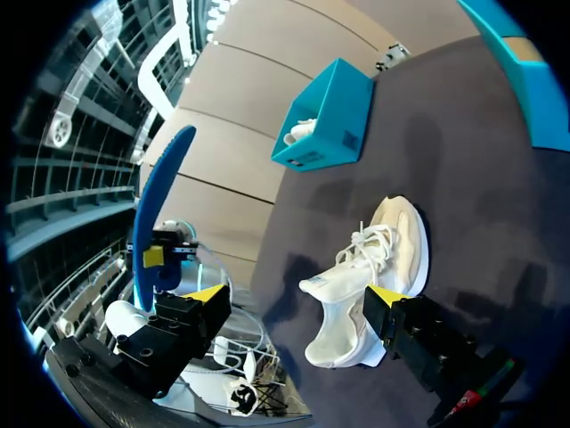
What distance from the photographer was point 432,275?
21.1 cm

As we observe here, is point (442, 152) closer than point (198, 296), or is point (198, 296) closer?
point (198, 296)

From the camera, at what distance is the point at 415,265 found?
209 millimetres

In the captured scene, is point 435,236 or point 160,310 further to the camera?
point 435,236

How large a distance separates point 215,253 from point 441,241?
2.05m

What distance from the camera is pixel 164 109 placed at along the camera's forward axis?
3.71m

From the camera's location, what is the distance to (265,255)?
2.902 ft

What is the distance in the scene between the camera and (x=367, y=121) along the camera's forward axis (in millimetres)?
442

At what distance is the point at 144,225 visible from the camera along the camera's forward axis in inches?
6.12

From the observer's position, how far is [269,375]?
1815mm

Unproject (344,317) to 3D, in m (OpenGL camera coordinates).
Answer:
(0.076, -0.160, -0.269)

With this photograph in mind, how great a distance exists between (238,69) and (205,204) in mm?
1400

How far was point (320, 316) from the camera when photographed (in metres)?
0.41

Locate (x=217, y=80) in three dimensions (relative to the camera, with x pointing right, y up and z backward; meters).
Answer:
(-0.800, 1.394, -1.375)

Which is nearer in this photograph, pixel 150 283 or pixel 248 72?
pixel 150 283

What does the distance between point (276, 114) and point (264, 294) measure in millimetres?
1733

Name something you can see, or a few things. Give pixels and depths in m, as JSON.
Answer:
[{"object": "insole", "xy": [151, 203], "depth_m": 0.158}, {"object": "shoe", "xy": [370, 277], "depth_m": 0.205}]

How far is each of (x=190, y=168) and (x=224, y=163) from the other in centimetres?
32.7
